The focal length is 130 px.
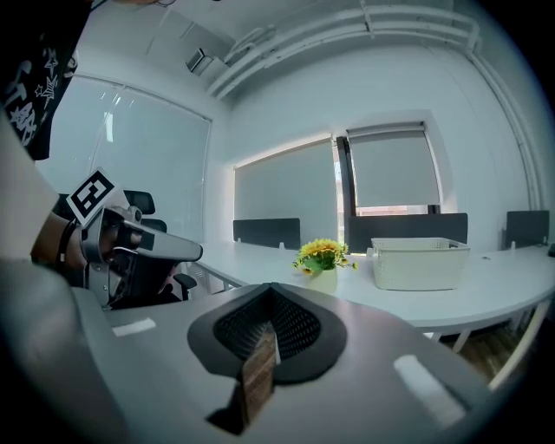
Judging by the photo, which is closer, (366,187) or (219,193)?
(366,187)

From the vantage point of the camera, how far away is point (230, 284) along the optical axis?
53.2cm

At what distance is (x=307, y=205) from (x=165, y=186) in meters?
1.369

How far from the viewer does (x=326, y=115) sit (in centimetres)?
88.2

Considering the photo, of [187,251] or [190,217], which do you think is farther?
[190,217]

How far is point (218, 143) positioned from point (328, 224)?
5.346 ft

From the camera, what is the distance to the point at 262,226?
116.5 cm

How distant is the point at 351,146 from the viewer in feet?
3.089

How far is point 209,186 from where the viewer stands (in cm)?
143.1

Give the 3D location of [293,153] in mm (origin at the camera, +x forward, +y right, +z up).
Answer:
(1189, 170, 635)

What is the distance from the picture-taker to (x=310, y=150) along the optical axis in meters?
1.092

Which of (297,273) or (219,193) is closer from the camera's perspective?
(297,273)

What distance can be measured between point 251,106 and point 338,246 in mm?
1897

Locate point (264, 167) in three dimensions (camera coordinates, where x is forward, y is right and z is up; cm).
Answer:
(137.9, -12.1, 56.5)

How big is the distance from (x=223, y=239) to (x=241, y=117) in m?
1.626

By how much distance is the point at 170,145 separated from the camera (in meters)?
1.034

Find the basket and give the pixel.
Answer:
(420, 259)

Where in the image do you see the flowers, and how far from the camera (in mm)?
(321,252), 391 mm

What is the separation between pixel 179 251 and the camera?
0.132 metres
